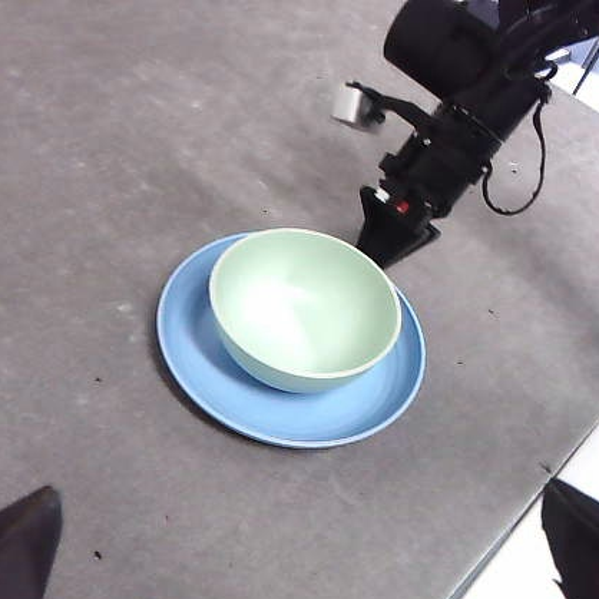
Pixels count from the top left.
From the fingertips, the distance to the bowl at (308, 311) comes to 40 cm.
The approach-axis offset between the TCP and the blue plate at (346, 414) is 31 cm.
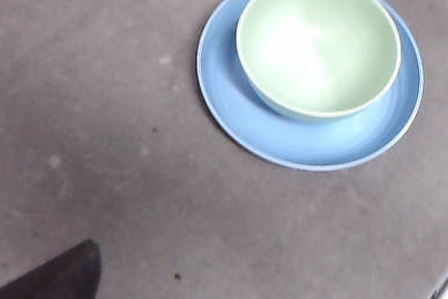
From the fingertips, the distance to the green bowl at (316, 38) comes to 39 cm.
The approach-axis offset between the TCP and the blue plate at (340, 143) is 32 cm.
